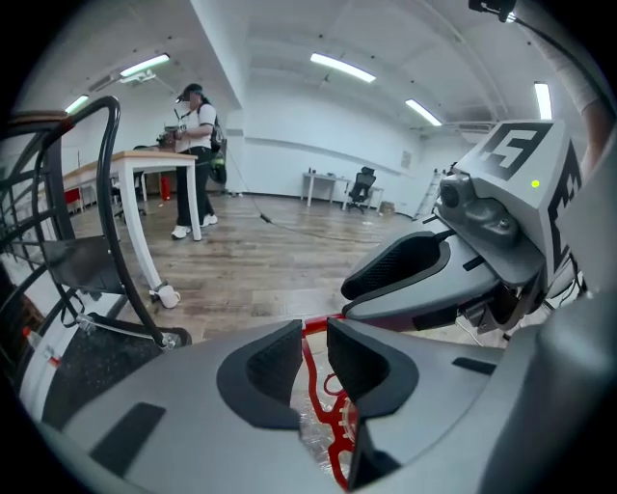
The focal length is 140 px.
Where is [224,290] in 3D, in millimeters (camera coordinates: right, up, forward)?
(-536, -253, 767)

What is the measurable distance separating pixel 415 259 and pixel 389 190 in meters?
5.512

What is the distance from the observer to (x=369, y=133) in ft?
11.355

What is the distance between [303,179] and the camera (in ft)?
12.589

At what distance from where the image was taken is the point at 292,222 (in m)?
2.063

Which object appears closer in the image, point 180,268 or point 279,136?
point 180,268

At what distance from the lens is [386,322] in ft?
0.288

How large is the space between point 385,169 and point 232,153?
4.453 meters

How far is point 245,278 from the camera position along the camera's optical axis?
89.7cm

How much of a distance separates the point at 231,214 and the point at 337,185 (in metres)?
3.227

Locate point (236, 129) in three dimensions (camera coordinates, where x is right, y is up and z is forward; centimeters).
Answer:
(-184.5, 279.1, 265.2)

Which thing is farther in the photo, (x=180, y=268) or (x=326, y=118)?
(x=326, y=118)

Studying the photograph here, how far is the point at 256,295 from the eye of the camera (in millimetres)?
795

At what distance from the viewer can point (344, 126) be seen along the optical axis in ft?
10.699

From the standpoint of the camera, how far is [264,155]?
3.276 metres

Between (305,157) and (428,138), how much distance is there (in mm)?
4515

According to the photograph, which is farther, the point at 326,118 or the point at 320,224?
the point at 326,118
